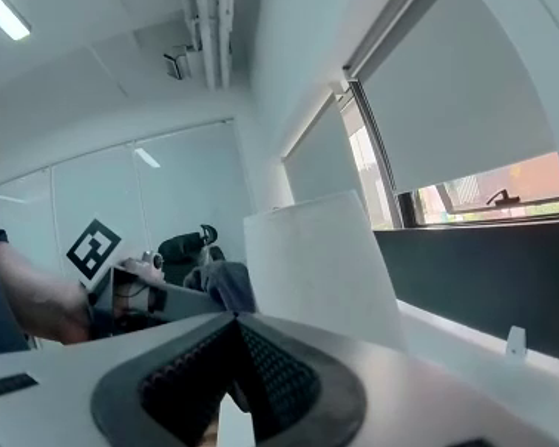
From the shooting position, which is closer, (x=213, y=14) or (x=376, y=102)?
(x=376, y=102)

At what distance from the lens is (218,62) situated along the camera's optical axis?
1984 millimetres

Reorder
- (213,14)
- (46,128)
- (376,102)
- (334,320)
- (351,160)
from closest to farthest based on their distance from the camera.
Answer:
(334,320)
(376,102)
(351,160)
(213,14)
(46,128)

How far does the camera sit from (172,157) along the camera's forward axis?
222.0 cm

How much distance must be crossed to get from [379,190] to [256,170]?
5.085 ft

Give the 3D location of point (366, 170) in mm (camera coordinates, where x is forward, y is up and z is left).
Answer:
(1135, 267, -455)

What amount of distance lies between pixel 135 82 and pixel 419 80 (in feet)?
9.71

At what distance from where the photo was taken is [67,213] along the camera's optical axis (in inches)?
76.09

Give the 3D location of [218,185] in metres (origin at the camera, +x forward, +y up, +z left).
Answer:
(2.325, 0.408, 0.659)

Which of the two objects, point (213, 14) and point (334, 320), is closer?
point (334, 320)

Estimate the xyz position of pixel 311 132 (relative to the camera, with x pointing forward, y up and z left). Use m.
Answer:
(1.563, 0.658, -0.244)

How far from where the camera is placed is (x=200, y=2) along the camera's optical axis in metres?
1.15

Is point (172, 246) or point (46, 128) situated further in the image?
point (46, 128)

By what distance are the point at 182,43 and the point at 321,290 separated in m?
3.20

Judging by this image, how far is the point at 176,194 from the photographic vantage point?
2.23m

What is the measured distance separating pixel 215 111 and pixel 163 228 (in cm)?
146.8

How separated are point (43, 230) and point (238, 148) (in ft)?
8.72

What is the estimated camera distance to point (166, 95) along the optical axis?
2.20 metres

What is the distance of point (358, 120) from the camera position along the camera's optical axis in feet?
3.73

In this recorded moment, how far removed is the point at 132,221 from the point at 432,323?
2569mm

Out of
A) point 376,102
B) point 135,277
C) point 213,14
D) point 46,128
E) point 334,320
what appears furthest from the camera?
point 46,128

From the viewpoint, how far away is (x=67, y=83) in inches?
72.14

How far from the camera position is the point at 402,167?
0.91 meters
